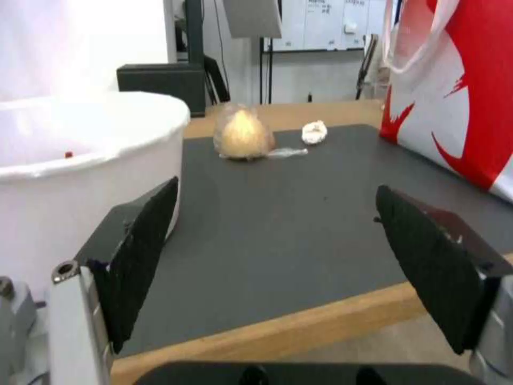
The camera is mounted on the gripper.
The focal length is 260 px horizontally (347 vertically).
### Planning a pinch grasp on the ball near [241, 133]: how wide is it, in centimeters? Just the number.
9.5

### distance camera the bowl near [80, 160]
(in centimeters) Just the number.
16.1

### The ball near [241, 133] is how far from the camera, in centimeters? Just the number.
41.9

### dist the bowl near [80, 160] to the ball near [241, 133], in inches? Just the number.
11.0

